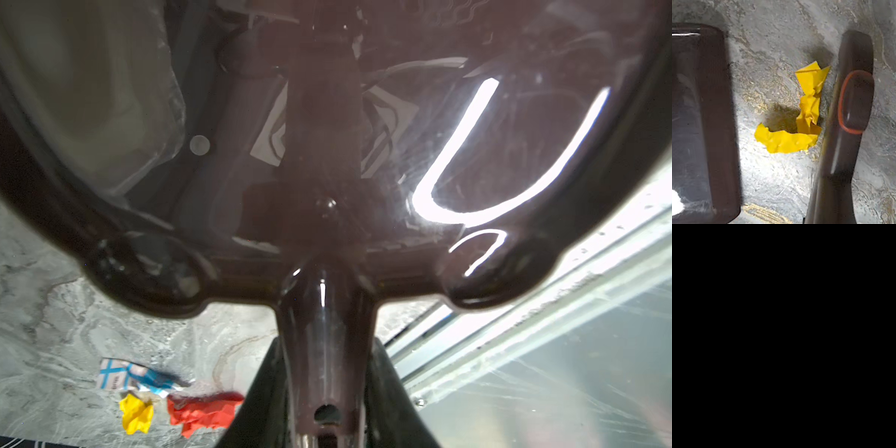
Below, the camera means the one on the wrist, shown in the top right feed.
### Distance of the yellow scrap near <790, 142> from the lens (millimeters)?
roughly 267 millimeters

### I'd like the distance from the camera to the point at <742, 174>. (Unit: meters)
roughly 0.297 meters

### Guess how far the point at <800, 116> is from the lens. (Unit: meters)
roughly 0.269 meters

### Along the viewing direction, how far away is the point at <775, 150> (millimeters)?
roughly 276 millimeters

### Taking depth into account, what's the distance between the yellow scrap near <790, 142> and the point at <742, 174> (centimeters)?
roughly 6.0 centimeters

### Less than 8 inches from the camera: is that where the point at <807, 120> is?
no

